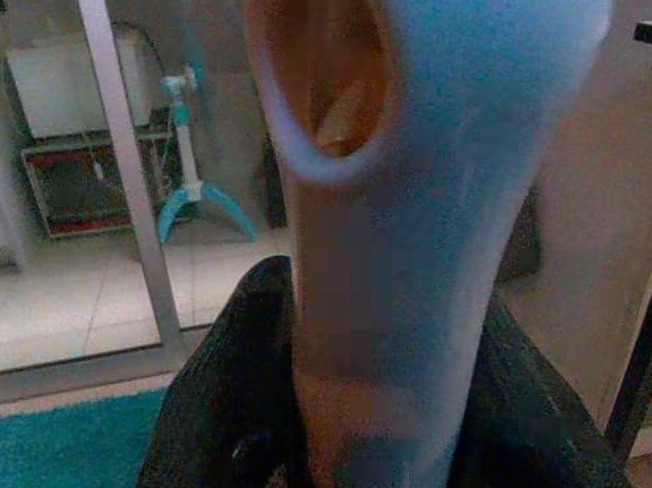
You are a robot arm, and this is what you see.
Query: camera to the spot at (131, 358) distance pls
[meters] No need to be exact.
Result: 0.95 m
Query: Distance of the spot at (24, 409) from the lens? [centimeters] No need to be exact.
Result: 92 cm
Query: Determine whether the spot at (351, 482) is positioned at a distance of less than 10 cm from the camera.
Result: Yes
